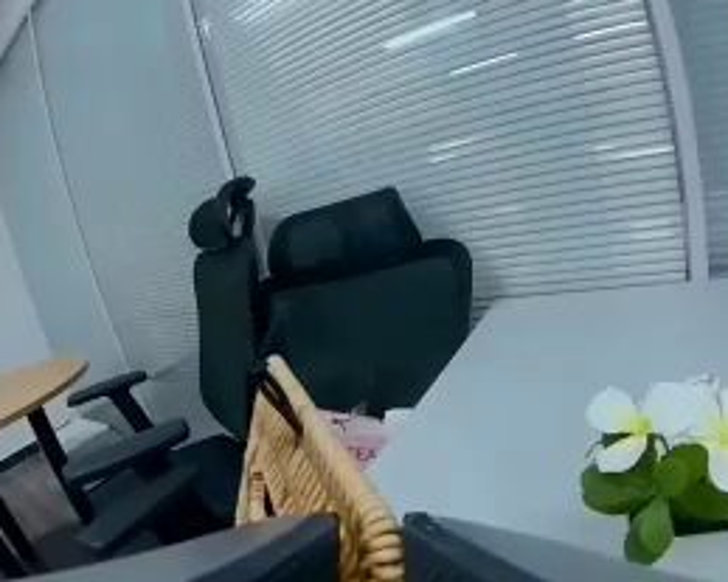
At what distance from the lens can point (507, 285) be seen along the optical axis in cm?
88.7

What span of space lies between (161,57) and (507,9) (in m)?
1.052

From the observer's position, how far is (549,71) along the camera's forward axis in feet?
2.393

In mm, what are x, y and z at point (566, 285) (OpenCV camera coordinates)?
(417, -14, 824)

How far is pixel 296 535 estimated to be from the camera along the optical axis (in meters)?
0.092

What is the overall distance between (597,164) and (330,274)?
604 mm

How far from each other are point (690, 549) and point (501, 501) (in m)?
0.175

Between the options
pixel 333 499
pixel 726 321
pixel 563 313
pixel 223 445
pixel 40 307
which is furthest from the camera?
pixel 40 307

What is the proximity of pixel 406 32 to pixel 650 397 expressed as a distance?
88.7 centimetres

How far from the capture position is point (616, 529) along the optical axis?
0.267 m

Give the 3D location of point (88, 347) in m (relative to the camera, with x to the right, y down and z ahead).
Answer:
(-1.483, 0.292, 2.042)

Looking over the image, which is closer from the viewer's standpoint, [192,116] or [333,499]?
[333,499]

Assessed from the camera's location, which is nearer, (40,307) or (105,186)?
(105,186)

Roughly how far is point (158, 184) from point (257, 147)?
19.15 inches

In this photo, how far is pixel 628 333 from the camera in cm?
57.3

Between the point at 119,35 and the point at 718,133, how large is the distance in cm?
175.0

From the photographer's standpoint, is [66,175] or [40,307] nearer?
[66,175]

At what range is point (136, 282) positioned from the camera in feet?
5.273

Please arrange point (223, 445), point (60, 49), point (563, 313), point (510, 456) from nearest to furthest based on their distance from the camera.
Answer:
point (510, 456) → point (563, 313) → point (223, 445) → point (60, 49)

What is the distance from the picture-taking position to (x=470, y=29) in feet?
2.537

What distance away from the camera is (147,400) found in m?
1.863

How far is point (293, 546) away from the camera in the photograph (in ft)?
0.286

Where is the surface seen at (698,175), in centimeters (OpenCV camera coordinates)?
(60.4, -21.4, 64.0)
